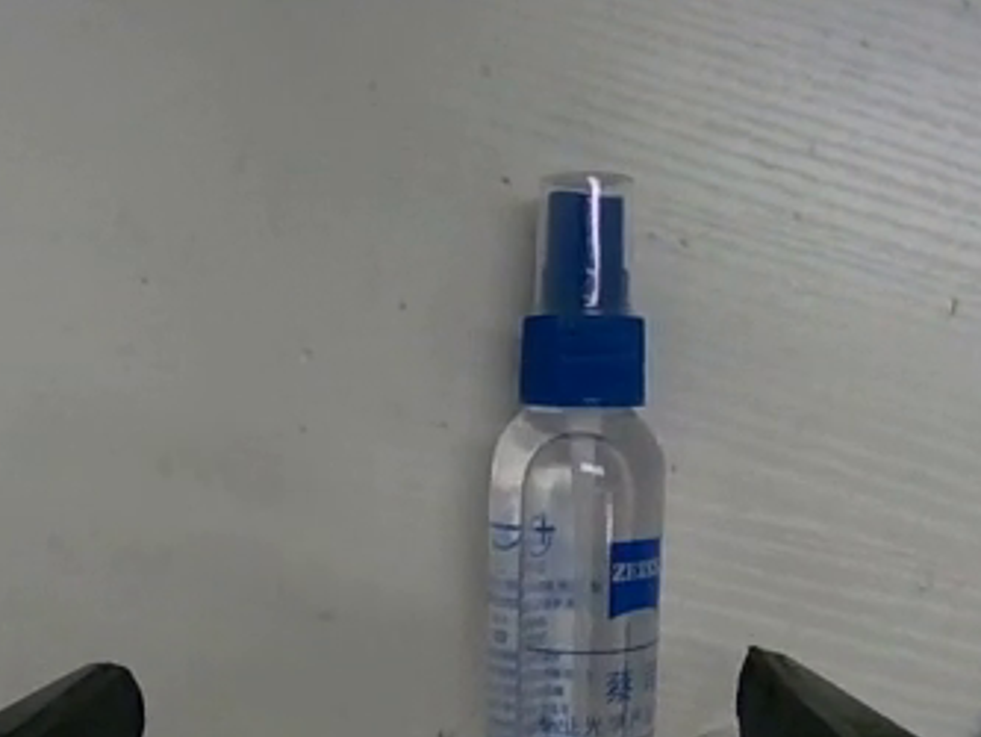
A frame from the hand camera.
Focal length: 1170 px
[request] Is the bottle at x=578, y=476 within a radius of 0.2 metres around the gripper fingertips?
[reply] Yes
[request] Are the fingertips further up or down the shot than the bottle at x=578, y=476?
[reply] Down
